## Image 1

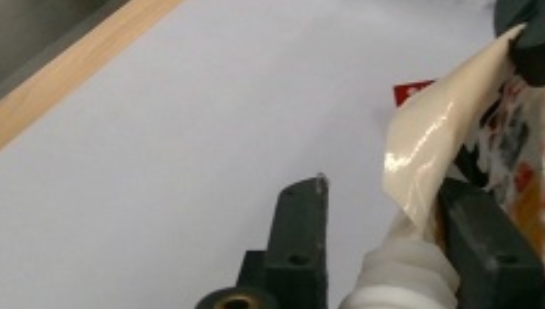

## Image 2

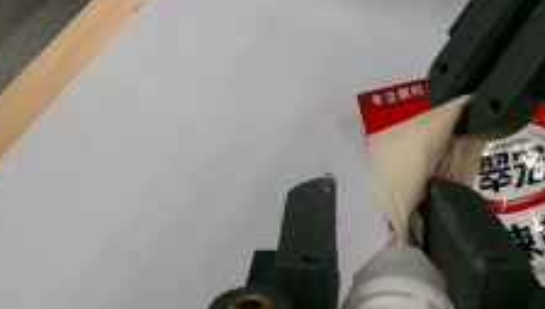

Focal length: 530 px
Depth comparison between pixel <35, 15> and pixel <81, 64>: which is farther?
Pixel <35, 15>

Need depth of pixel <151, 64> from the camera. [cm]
About 45.8 centimetres

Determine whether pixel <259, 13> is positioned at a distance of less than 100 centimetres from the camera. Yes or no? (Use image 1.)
Yes

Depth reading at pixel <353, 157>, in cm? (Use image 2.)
About 35.0 centimetres

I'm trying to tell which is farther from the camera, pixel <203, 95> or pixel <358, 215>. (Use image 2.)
Pixel <203, 95>

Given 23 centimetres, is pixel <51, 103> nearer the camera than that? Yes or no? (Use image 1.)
No

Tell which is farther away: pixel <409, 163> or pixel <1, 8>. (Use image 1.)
Pixel <1, 8>

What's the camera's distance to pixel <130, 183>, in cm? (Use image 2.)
About 38.6 centimetres

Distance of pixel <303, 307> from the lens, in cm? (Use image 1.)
About 7.5 centimetres

